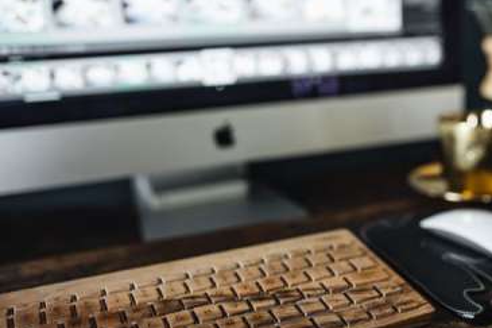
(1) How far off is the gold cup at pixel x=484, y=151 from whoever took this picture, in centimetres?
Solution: 90.5
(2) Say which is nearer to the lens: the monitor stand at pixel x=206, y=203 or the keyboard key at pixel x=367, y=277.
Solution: keyboard key
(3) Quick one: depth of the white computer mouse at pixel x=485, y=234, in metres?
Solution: 0.778
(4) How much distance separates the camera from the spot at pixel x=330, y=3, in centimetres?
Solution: 92.0
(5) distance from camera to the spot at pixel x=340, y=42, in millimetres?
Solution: 931
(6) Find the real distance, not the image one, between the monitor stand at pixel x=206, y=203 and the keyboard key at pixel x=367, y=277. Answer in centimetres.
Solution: 29.9
